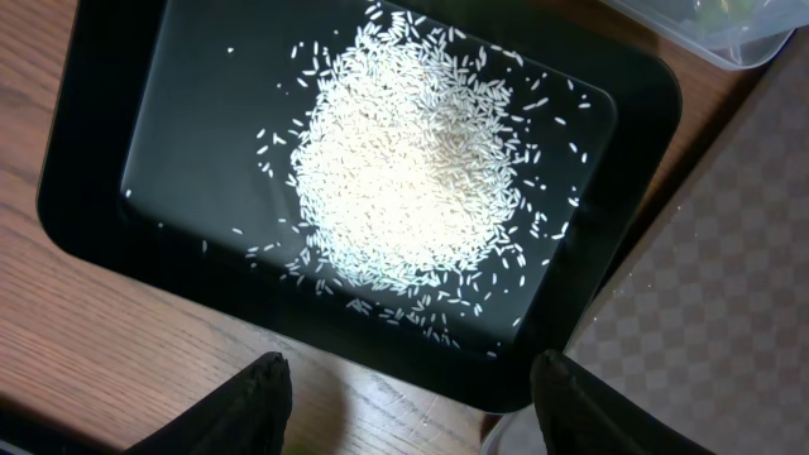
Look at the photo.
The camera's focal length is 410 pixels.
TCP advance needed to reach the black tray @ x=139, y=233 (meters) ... 0.142
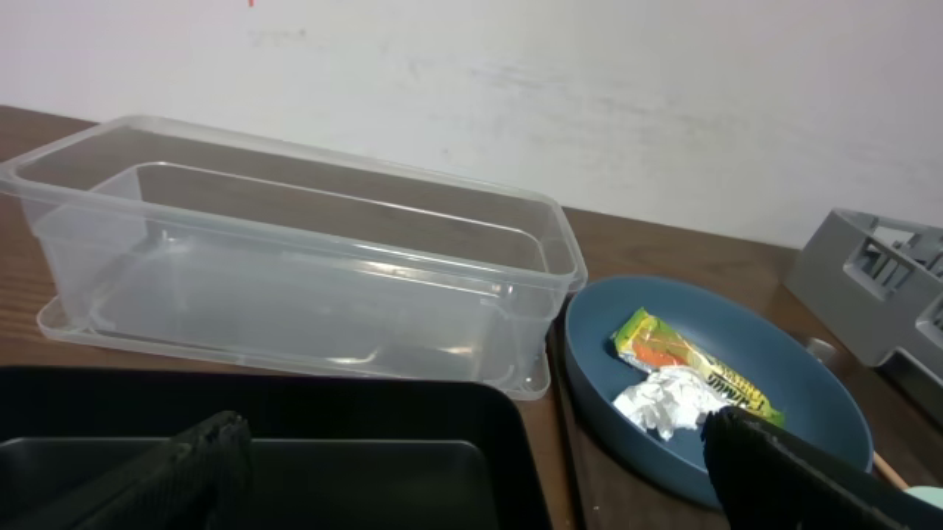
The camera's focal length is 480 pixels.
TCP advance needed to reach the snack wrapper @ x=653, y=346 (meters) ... 0.233
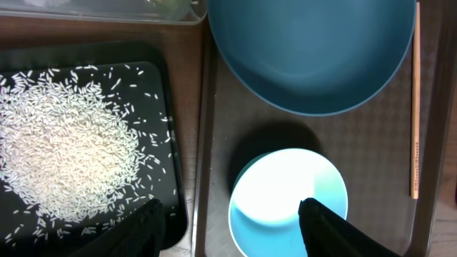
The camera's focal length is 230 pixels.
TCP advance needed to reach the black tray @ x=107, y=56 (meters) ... 0.159
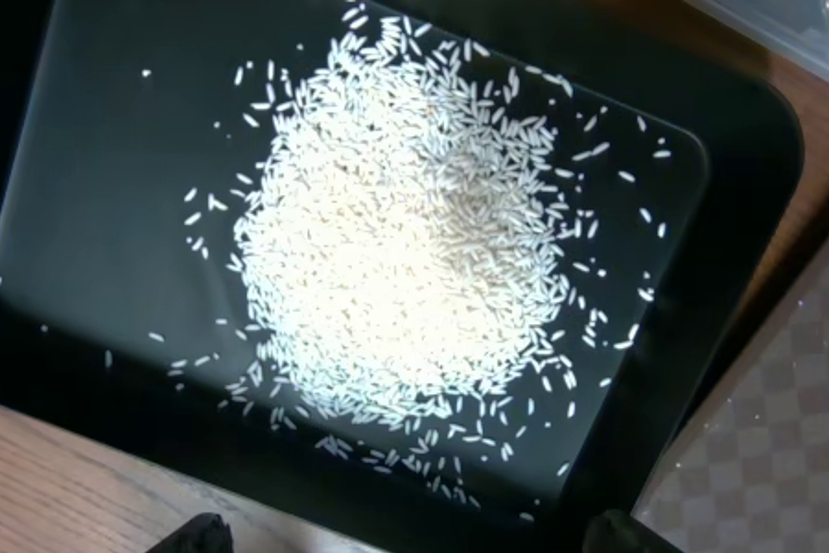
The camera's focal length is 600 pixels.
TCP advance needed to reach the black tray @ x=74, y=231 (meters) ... 0.154
